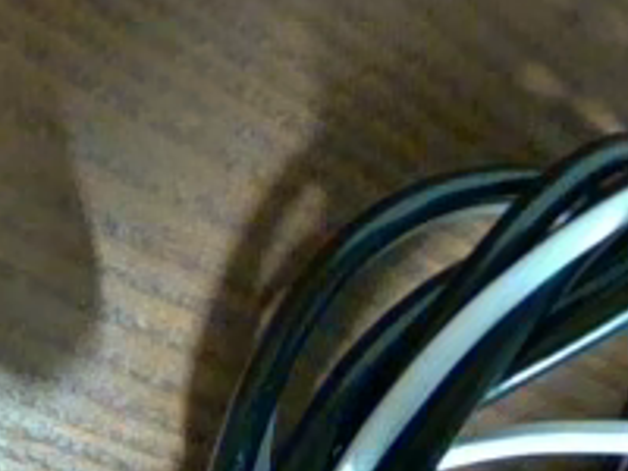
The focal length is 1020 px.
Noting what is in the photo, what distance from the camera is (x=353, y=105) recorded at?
108 mm

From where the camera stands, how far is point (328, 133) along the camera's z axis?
4.25 inches

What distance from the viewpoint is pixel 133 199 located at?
10.1 centimetres

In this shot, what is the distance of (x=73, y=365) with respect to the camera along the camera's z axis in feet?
0.351

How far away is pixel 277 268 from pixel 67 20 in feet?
0.122

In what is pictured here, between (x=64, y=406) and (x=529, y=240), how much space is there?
5.2 centimetres

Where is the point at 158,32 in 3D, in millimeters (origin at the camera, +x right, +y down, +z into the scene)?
(-15, -19, 94)

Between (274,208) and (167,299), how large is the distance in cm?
1.5

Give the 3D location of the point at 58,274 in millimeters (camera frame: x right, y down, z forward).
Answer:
(-26, 4, 101)

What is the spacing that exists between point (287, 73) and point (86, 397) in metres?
0.041

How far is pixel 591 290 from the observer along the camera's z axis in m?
0.106

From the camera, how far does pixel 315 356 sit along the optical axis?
120 mm

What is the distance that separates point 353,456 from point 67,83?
45 mm

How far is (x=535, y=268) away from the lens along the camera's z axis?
10.3cm

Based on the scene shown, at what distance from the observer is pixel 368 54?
106 millimetres

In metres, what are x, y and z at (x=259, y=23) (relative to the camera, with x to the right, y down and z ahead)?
(-0.006, -0.021, 0.099)

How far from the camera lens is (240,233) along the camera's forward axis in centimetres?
10.9
